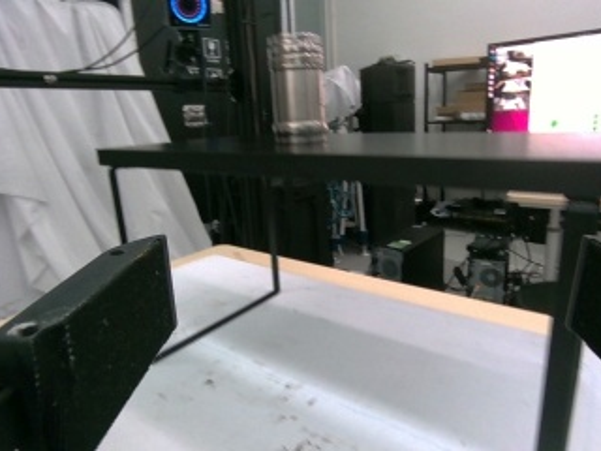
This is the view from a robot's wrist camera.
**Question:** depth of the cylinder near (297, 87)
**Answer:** ~30.2 centimeters

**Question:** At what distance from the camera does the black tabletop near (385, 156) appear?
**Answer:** ~20.1 centimeters

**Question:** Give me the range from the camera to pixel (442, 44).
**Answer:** ~299.7 centimeters

